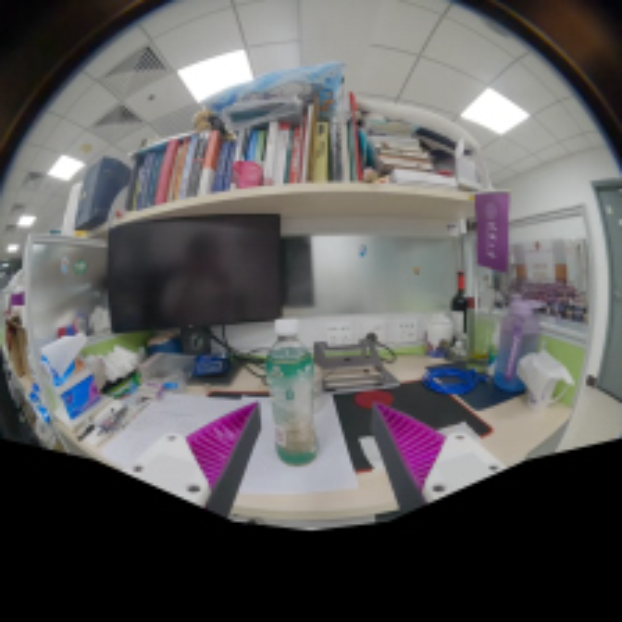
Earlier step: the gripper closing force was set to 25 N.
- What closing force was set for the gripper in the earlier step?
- The gripper closing force was set to 25 N.
- Is the point at (287, 484) more in the foreground than the point at (156, 181)?
- yes
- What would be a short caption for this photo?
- Gripper facing a cluttered office desk
- Calculate the distance from the purple banner at pixel (492, 231) to the shelf at pixel (292, 204).
- 52.3 cm
- For this image, determine the depth of the purple banner at pixel (492, 231).
- 45.2 cm
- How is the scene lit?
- Brightly, by ceiling light panels
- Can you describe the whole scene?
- A fisheye view shows an office desk with a bottle standing between two gripper fingers with magenta ridged pads. Behind it are a dark monitor and a shelf packed with books, with papers, cables and other items spread over the desk. Ceiling lights are on overhead.
